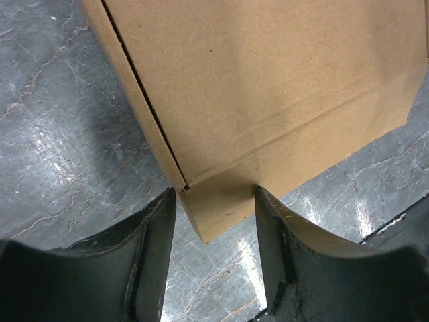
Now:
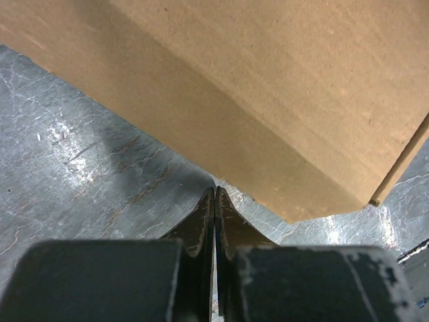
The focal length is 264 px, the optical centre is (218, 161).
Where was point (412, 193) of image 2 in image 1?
[388, 172]
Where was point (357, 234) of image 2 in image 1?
[345, 206]
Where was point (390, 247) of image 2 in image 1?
[372, 219]
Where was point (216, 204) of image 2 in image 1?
on the gripper
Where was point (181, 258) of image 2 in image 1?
on the gripper
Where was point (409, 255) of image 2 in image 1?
[387, 226]
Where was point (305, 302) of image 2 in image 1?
on the gripper
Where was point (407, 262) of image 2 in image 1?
[385, 232]
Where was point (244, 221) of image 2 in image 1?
on the gripper
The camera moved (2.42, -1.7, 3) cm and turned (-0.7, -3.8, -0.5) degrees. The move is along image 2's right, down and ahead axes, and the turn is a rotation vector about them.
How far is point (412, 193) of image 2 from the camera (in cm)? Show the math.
In image 1: (388, 172)
Lens distortion: small
Without the rotation = (388, 172) rotated by (0.7, 3.8, 0.5) degrees = (414, 171)
Parallax in y = 171 - 193 = -22 px
Pixels from centre = 171 - 161 = 10 px
Depth = (focal length · move down - pixels from centre · move ahead) / parallax = (264 · (-1.7) - 10 · 3) / (-22) = (-448.8 - 30) / (-22) = -478.8 / (-22) = 21.8 cm
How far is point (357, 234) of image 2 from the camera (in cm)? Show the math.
In image 1: (345, 206)
Lens distortion: small
Without the rotation = (345, 206) rotated by (0.7, 3.8, 0.5) degrees = (367, 205)
Parallax in y = 205 - 234 = -29 px
Pixels from centre = 205 - 161 = 44 px
Depth = (focal length · move down - pixels from centre · move ahead) / parallax = (264 · (-1.7) - 44 · 3) / (-29) = (-448.8 - 132) / (-29) = -580.8 / (-29) = 20.0 cm
